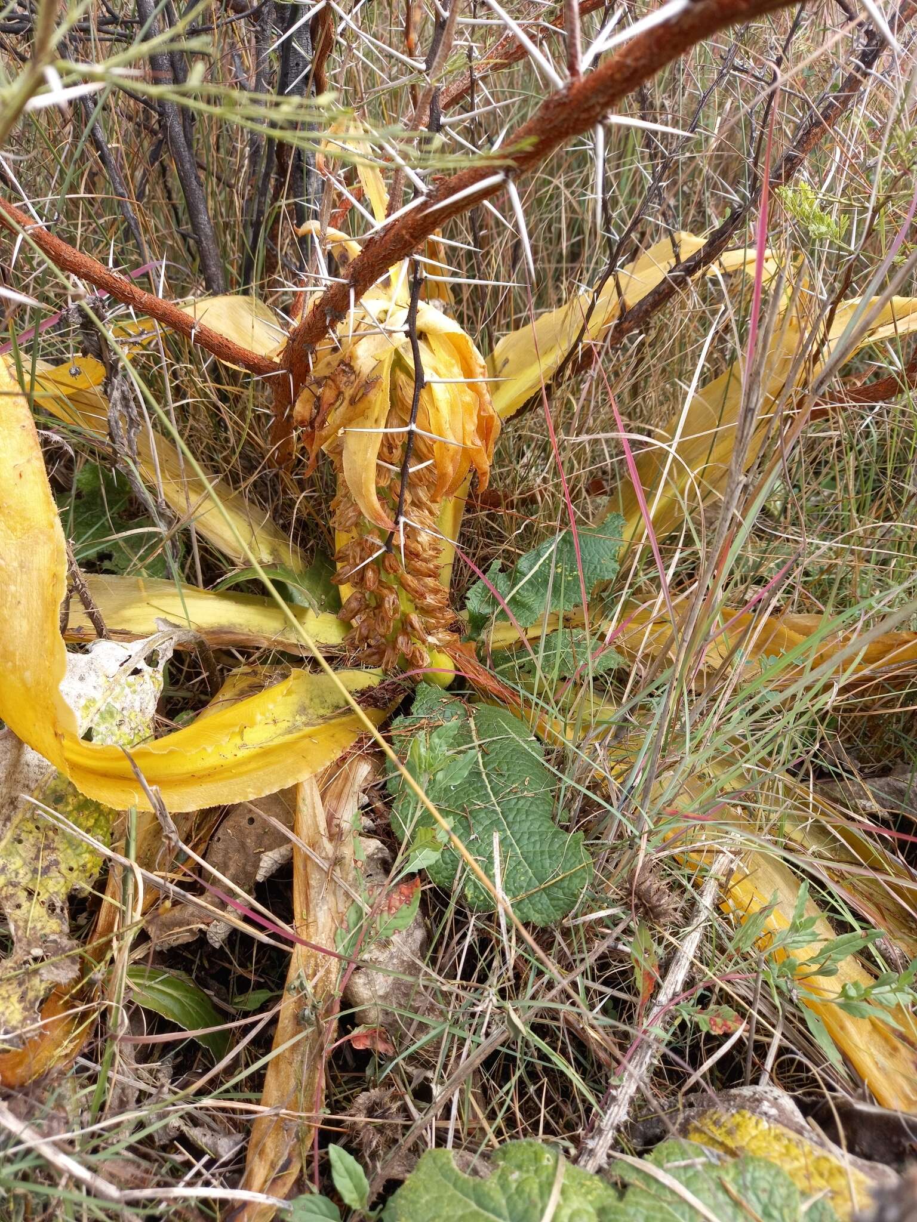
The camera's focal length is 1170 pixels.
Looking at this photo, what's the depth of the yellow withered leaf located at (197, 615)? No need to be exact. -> 32 in
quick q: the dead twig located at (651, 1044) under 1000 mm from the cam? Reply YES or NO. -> YES
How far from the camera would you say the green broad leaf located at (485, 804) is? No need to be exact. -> 29 in
